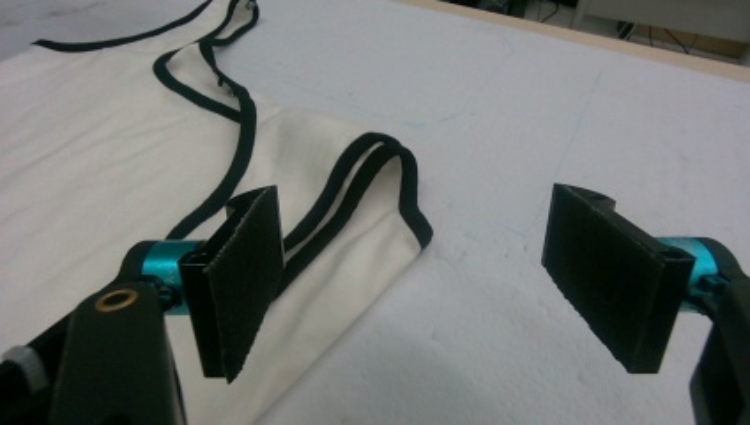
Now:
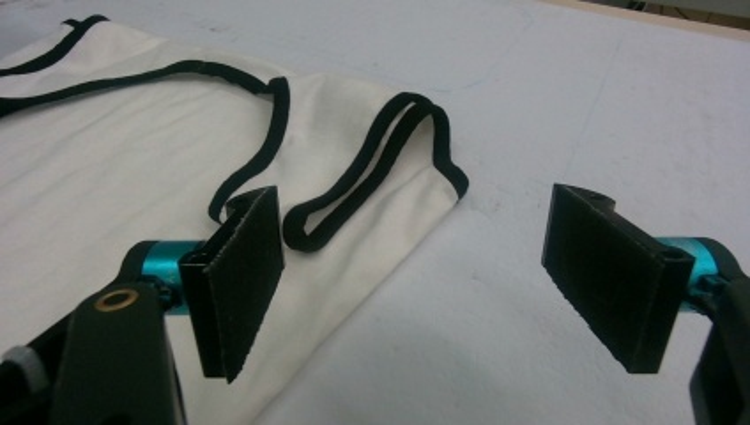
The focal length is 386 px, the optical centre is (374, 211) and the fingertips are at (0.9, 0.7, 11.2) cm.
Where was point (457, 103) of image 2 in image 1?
[430, 138]
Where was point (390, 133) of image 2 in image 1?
[353, 175]
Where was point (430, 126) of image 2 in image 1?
[398, 167]
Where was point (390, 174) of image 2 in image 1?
[351, 218]
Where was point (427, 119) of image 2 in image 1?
[394, 160]
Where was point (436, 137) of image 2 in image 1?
[403, 178]
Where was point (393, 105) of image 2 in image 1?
[358, 145]
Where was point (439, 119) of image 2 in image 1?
[407, 160]
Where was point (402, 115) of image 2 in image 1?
[367, 156]
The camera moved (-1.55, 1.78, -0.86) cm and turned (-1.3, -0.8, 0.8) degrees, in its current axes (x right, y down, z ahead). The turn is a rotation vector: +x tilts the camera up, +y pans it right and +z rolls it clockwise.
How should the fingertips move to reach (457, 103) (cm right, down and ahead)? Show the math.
Same point in image 1: (430, 138)
Lens distortion: small
Corrected for the turn = (430, 138) rotated by (1.3, 0.8, -0.8) degrees = (435, 128)
Parallax in y = 128 - 103 = 25 px
Pixels from centre = 128 - 211 = -83 px
Depth = (focal length · move down - pixels from centre · move ahead) / parallax = (386 · 1.78 - (-83) · (-0.86)) / 25 = (687.08 - 71.38) / 25 = 615.7 / 25 = 24.6 cm
Right of the camera = (x - centre x) · depth / focal length = (457 - 374) · 24.6 / 386 = 5.3 cm
Down from the camera = (y - centre y) · depth / focal length = (103 - 211) · 24.6 / 386 = -6.9 cm
Offset = (right, down, depth) - fingertips = (5.3, -6.9, 24.6) - (0.9, 0.7, 11.2) = (4.4, -7.6, 13.4) cm
Between the fingers? no
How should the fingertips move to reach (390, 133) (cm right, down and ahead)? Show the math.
Same point in image 1: (353, 175)
Lens distortion: small
Corrected for the turn = (353, 175) rotated by (1.3, 0.8, -0.8) degrees = (358, 166)
Parallax in y = 166 - 133 = 33 px
Pixels from centre = 166 - 211 = -45 px
Depth = (focal length · move down - pixels from centre · move ahead) / parallax = (386 · 1.78 - (-45) · (-0.86)) / 33 = (687.08 - 38.7) / 33 = 648.38 / 33 = 19.6 cm
Right of the camera = (x - centre x) · depth / focal length = (390 - 374) · 19.6 / 386 = 0.8 cm
Down from the camera = (y - centre y) · depth / focal length = (133 - 211) · 19.6 / 386 = -4.0 cm
Offset = (right, down, depth) - fingertips = (0.8, -4.0, 19.6) - (0.9, 0.7, 11.2) = (-0.1, -4.7, 8.4) cm
Between the fingers? no
